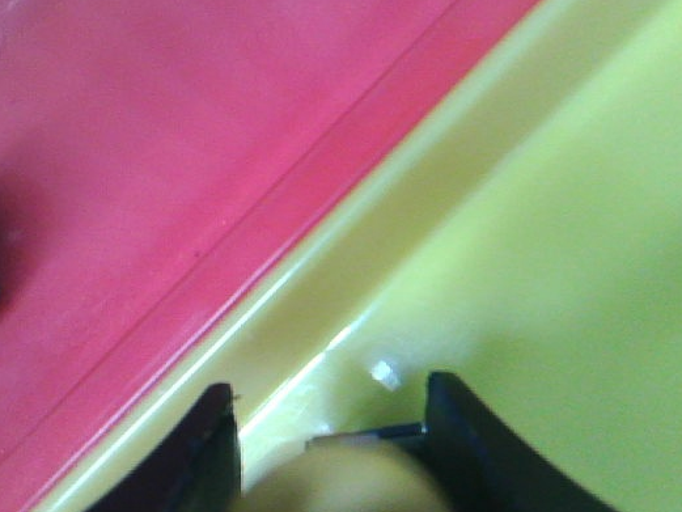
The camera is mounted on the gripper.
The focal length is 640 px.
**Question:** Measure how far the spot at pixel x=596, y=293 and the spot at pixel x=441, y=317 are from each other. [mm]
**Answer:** Best guess: 37 mm.

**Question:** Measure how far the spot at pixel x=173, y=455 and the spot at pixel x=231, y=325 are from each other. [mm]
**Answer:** Best guess: 60 mm.

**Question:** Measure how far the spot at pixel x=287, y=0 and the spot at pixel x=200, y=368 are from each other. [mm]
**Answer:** Best guess: 108 mm.

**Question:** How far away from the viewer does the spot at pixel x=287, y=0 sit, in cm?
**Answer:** Approximately 18.6 cm.

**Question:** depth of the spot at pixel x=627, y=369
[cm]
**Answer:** Roughly 15.3 cm from the viewpoint.

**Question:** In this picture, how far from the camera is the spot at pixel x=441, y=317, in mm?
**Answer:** I'd estimate 165 mm.

